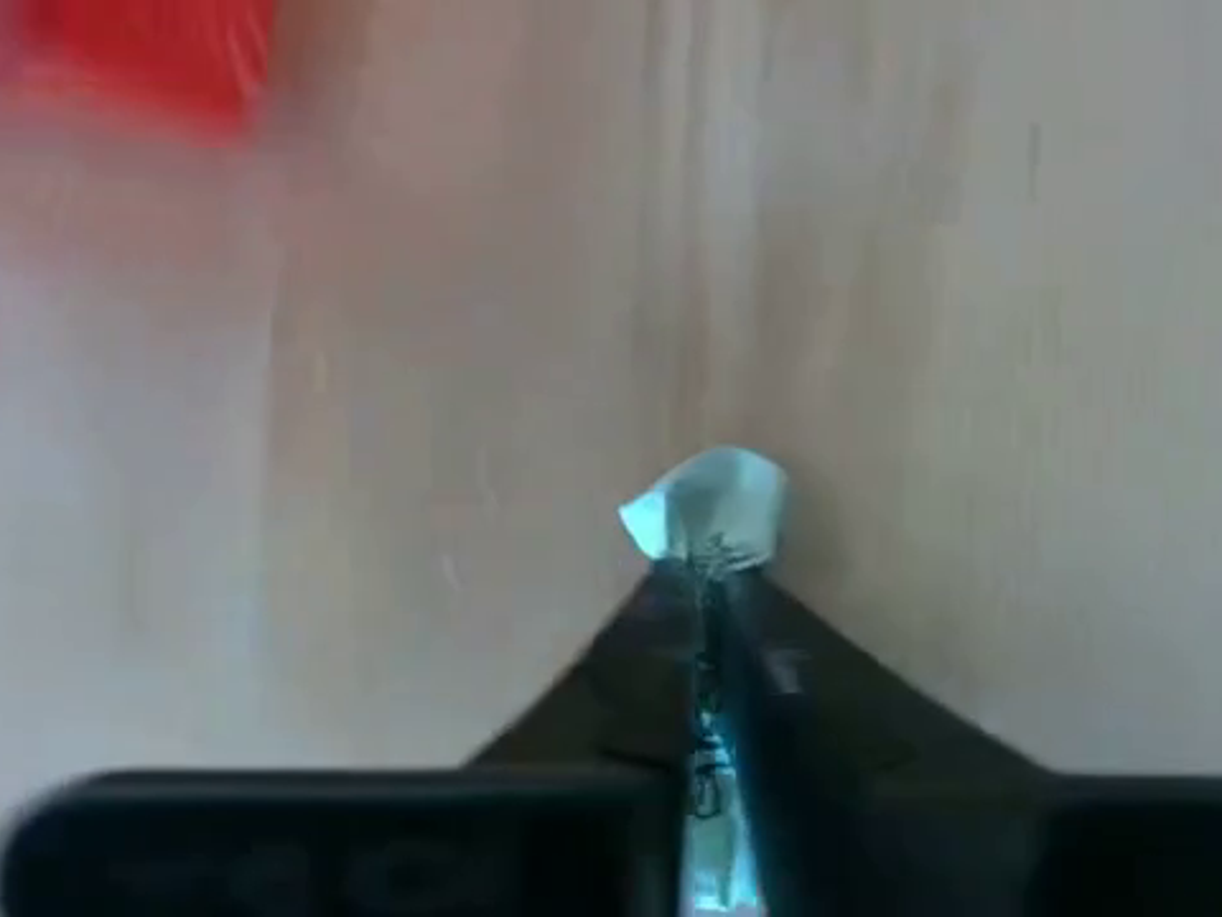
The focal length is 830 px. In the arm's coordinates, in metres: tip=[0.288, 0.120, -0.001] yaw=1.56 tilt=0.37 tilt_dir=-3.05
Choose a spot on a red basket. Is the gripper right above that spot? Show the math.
Red basket: at (128, 59)
Where the gripper would land: (715, 607)
Gap right in the image ≈ -0.076 m
Gap up in the image ≈ 0.072 m
Image right, in the arm's axes = (cos(yaw), sin(yaw)) = (cos(1.56), sin(1.56)) = (0.011, 1.000)
Image up, in the arm's axes = (-sin(yaw), cos(yaw)) = (-1.000, 0.011)
Move = gap right × image right + gap up × image up = -0.076 × (0.011, 1.000) + 0.072 × (-1.000, 0.011) = (-0.073, -0.075) m
New position = tip + move = (0.288, 0.120) + (-0.073, -0.075) = (0.215, 0.045) m
Distance to move = √((-0.073)² + (-0.075)²) = 0.105 m
Lined up (within 0.02 m)? 0.105 ≥ 0.02, so no
